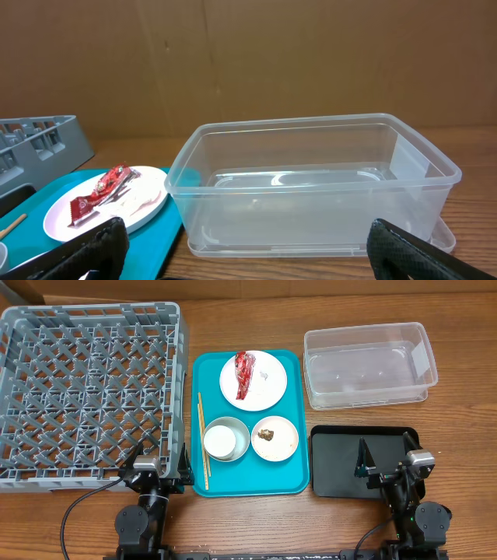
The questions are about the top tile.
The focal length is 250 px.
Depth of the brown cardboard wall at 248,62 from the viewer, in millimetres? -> 562 millimetres
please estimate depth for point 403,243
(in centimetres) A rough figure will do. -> 7 centimetres
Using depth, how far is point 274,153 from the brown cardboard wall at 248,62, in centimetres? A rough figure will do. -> 23 centimetres
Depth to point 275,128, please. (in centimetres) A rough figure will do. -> 42 centimetres
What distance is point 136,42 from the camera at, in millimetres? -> 579 millimetres
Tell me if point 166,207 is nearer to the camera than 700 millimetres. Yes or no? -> Yes
